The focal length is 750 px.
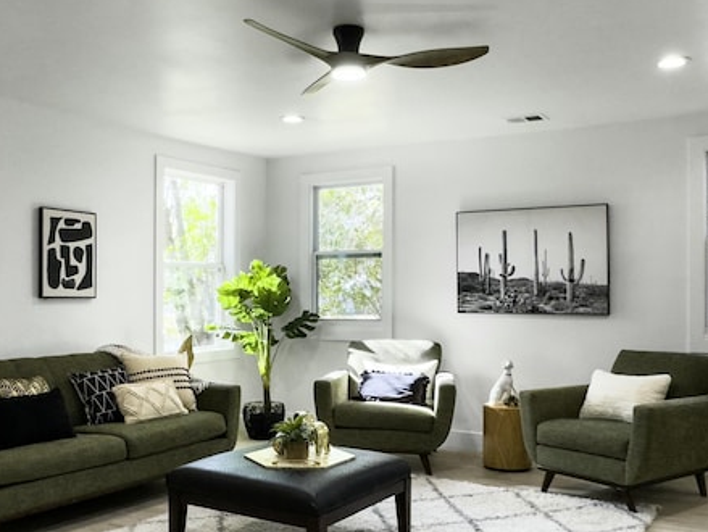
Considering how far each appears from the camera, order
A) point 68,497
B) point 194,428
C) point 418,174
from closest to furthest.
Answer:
point 68,497 → point 194,428 → point 418,174

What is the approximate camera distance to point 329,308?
259 inches

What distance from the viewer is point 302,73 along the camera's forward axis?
415cm

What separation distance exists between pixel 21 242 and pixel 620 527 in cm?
388

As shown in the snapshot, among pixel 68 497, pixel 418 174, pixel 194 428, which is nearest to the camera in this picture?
pixel 68 497

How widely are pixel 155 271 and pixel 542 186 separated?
2.98 metres

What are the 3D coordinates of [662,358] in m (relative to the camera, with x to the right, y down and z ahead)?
(1.96, 0.59, 4.73)

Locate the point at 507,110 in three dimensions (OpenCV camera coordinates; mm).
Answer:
(1008, -1019, 4981)

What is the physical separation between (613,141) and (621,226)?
0.61 m

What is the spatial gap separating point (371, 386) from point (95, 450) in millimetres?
2045

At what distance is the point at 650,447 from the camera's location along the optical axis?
3920 millimetres

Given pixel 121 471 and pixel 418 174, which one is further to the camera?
pixel 418 174

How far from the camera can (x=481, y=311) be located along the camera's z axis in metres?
5.76

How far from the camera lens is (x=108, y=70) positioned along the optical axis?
4.09 meters

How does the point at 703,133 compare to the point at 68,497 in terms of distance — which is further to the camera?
the point at 703,133

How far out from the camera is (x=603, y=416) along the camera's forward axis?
450cm

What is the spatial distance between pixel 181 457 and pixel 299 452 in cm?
132

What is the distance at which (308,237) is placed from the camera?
21.8 feet

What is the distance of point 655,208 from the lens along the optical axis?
17.1 ft

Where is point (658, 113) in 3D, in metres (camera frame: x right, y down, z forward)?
(2.05, -1.02, 5.09)

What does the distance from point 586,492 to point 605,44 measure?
8.45ft

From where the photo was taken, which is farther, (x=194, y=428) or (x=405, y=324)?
(x=405, y=324)

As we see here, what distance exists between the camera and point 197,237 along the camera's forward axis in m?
6.26
